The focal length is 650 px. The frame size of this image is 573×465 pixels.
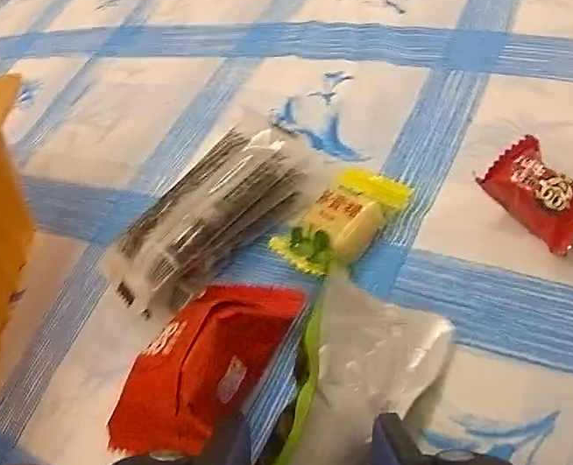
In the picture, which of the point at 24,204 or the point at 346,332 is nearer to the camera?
the point at 346,332

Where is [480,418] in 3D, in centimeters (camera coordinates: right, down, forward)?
(5.4, 5.1, 17.1)

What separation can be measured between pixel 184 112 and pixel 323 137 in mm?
80

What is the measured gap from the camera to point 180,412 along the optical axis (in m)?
0.18

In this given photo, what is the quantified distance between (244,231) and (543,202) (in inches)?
4.09

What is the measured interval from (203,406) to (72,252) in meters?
0.12

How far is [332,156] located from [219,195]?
0.05 meters

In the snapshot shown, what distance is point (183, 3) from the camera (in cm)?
38.3

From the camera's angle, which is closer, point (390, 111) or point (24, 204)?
point (390, 111)

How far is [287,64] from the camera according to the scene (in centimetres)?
30.2

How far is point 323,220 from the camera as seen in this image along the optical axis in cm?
21.9

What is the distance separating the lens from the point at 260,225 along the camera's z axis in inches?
9.29

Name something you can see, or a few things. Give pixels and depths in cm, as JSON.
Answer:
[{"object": "red packet", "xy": [213, 367], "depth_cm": 18.9}, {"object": "yellow candy", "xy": [342, 222], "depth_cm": 21.5}, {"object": "silver-and-green snack pouch", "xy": [366, 380], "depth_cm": 17.1}, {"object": "small red candy", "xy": [546, 193], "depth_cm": 18.8}]

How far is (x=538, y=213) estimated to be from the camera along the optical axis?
19.2cm

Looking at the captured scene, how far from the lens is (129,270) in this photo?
0.23m

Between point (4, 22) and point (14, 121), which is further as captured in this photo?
point (4, 22)

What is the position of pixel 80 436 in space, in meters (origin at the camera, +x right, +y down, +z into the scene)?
(-0.074, 0.071, 0.216)

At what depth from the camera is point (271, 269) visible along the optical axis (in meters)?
0.23
